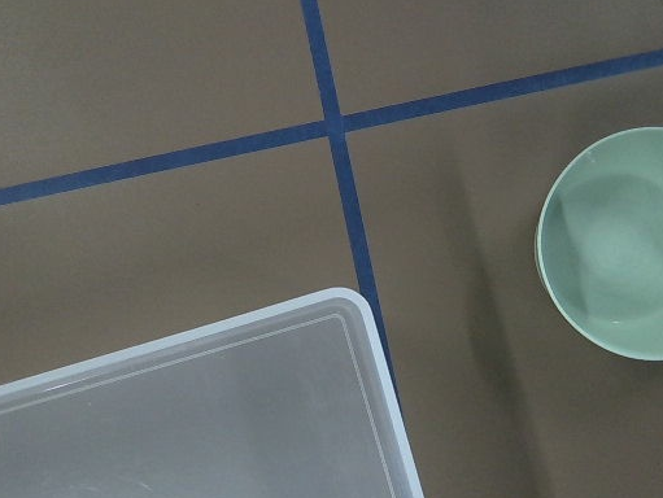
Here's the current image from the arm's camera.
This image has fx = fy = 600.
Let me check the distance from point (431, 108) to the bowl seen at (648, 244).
14.9 centimeters.
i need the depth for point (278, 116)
35.9 centimeters.
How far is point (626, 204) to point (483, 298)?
9.9 centimeters.
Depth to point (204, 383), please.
35.1 centimeters.
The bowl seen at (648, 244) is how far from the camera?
34.8 centimeters.
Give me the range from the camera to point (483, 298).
35.0 centimeters.
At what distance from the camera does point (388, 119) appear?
35.7 centimeters.
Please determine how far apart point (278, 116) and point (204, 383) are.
16.3 centimeters.
